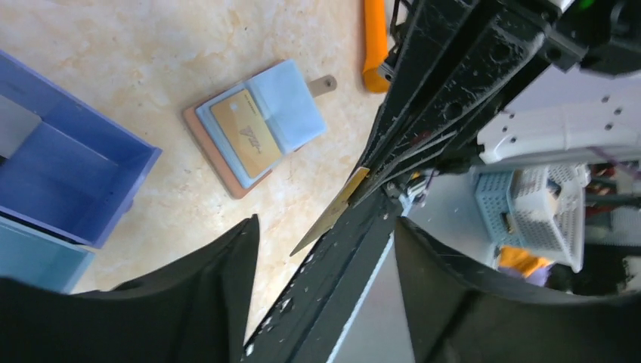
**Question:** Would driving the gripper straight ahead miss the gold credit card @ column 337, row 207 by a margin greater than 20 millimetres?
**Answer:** yes

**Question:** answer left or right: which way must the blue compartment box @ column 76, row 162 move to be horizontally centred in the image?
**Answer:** right

